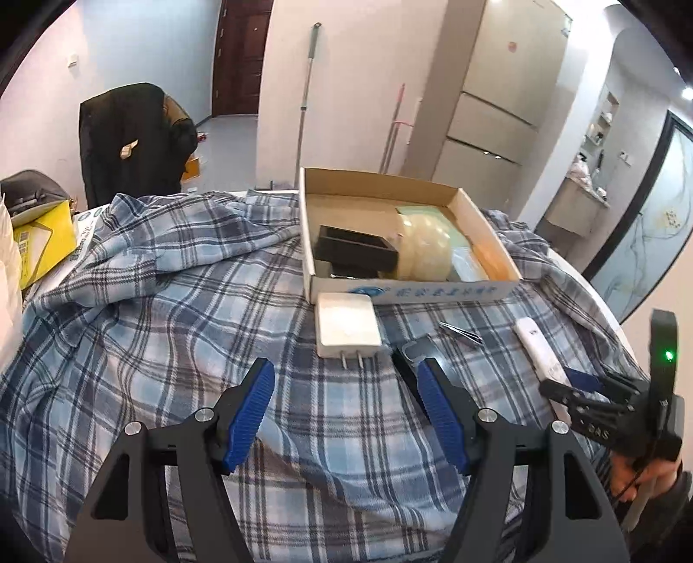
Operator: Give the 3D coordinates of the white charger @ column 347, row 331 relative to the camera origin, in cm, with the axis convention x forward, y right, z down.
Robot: (19.4, 0.1, 2.9)
